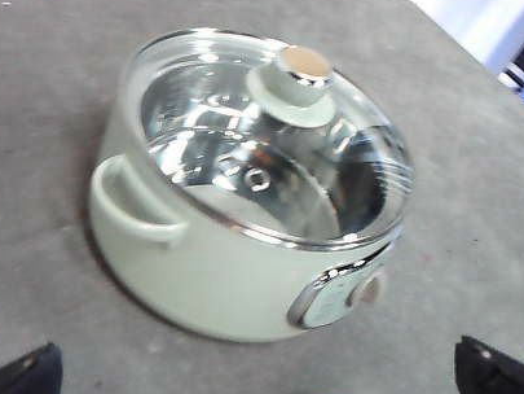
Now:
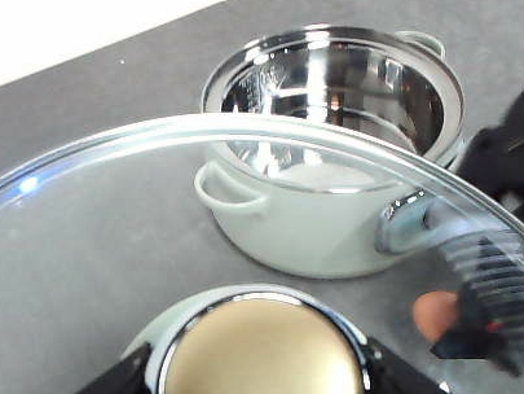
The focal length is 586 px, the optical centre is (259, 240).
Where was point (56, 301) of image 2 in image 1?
out of view
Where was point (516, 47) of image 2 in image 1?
[424, 138]
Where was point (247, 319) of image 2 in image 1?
moved
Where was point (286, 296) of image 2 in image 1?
moved
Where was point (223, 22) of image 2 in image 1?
[138, 5]
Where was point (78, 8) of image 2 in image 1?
out of view
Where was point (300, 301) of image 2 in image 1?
moved
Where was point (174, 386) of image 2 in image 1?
moved
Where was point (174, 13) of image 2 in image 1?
out of view
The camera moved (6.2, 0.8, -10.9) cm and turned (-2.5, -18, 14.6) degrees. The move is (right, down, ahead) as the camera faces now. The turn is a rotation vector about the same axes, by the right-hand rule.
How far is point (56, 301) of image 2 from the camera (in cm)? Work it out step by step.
In image 1: out of view, so can't triangulate
Depth ≈ 51.1 cm
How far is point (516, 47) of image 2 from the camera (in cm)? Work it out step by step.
In image 1: (424, 138)
Lens distortion: small
Without the rotation = (424, 138) rotated by (2.5, 18, -14.6) degrees = (609, 24)
Disparity in x = 609 - 516 = 93 px
Pixels from centre = 609 - 259 = 350 px
Depth = (focal length · move right - pixels from centre · move ahead) / disparity = (586 · 6.2 - 350 · (-10.9)) / 93 = (3633.2 - (-3815)) / 93 = 7448.2 / 93 = 80.1 cm
